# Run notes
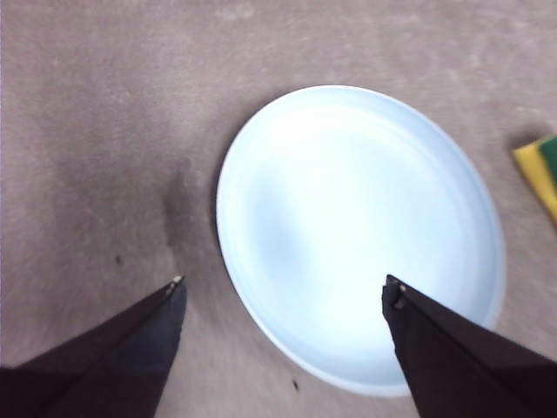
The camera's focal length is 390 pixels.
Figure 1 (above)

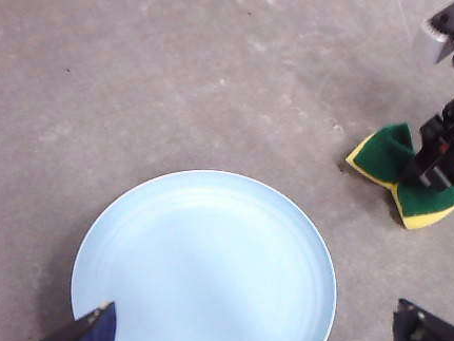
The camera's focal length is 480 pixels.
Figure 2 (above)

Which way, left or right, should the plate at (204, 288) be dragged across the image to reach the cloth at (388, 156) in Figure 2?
right
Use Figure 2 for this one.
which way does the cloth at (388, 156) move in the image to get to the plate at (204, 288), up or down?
down
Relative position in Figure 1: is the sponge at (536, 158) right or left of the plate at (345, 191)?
right
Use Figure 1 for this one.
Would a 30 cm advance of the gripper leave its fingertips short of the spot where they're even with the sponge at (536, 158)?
nope
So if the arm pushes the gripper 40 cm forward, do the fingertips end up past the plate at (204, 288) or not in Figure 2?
yep
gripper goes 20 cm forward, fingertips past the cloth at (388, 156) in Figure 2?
nope
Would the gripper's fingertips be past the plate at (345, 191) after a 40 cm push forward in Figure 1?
yep
